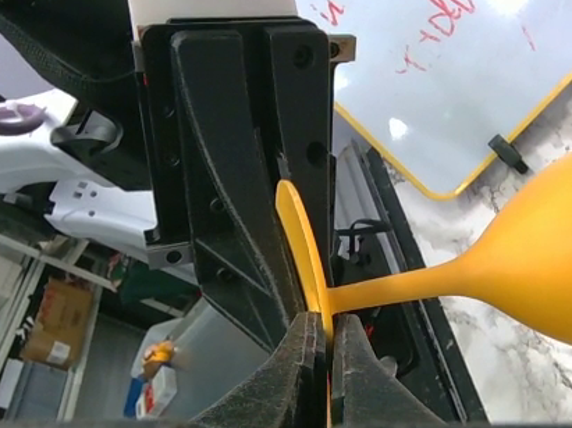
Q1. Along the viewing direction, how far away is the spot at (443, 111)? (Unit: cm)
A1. 49.4 cm

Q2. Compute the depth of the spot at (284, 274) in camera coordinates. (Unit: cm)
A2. 17.5 cm

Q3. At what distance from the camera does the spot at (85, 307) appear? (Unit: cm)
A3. 264.2 cm

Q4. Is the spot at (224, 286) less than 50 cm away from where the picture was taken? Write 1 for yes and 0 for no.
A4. 1

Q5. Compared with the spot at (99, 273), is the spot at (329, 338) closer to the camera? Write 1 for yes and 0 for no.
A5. 1

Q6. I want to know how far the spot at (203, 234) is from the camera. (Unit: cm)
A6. 21.3 cm

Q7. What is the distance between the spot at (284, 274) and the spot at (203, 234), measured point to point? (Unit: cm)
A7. 5.0 cm

